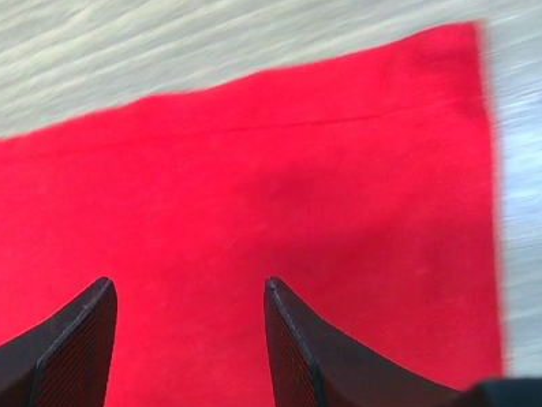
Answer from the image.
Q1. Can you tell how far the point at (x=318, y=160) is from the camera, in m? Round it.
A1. About 0.20 metres from the camera.

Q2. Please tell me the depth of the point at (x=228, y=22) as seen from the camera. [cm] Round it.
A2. It's 21 centimetres away.

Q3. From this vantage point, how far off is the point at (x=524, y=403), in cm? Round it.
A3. That's 3 centimetres.

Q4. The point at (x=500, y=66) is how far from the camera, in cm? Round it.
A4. Looks like 18 centimetres.

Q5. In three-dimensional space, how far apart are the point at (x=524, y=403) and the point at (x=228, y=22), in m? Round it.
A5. Close to 0.19 metres.

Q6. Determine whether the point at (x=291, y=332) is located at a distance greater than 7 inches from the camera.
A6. No

